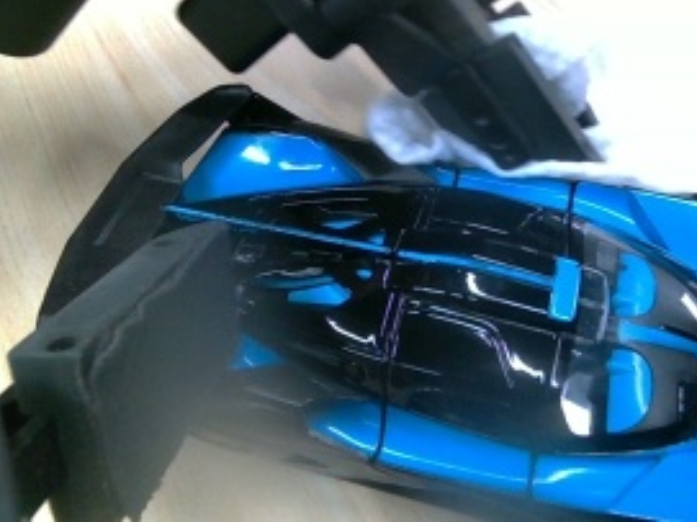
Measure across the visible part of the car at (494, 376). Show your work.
Physical size: about 6.0 cm
Edges: (469, 489), (539, 178)
Size in the image = sqrt((539 - 469)^2 + (489 - 178)^2) = 319 px
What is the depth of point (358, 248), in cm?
9.6
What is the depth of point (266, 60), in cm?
17.8
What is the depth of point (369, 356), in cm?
8.9
